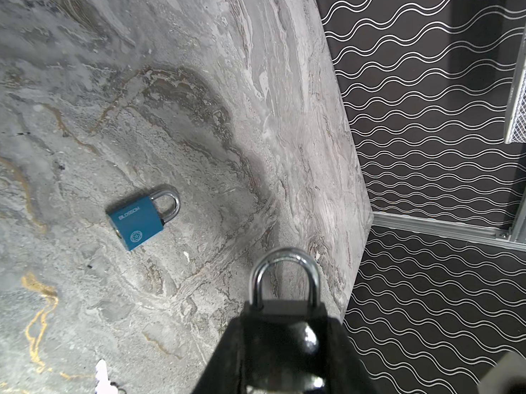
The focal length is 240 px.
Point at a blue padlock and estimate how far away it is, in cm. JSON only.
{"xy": [137, 220], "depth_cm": 21.5}
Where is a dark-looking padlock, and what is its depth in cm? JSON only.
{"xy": [283, 326], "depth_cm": 8.2}
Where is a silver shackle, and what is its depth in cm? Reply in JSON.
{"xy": [288, 253], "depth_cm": 9.1}
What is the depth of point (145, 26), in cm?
22.0
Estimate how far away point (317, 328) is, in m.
0.083
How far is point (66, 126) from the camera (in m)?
0.182
